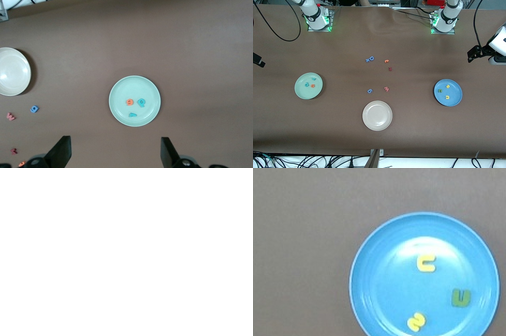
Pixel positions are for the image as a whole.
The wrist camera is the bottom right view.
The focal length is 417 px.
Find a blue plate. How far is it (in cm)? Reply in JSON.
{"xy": [378, 266], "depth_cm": 56.1}
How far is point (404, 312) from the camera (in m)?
0.567
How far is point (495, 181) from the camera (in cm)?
55.5
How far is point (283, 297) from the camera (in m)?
0.575
